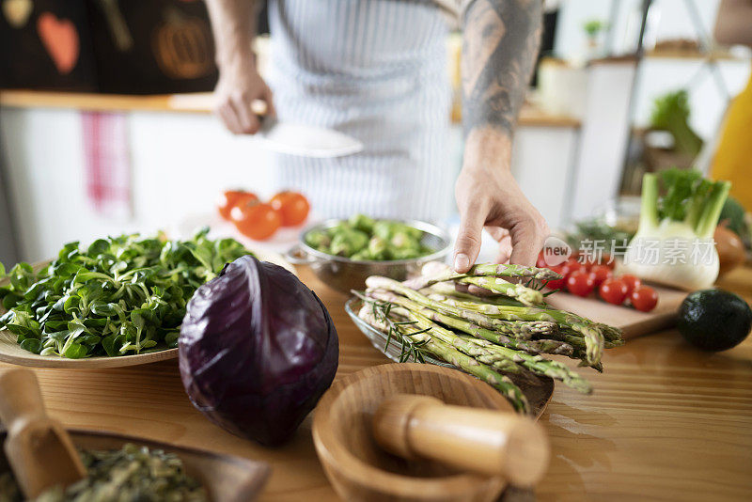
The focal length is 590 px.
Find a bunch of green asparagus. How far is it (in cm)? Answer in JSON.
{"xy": [487, 324], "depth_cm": 50.0}
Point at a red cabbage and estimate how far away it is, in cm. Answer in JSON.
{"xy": [258, 350], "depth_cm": 39.6}
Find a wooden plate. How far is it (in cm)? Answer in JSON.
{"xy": [522, 380], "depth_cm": 49.7}
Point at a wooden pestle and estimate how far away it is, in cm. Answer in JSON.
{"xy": [463, 437], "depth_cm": 34.7}
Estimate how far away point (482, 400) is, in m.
0.42
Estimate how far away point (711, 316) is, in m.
0.60
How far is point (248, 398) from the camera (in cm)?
40.0
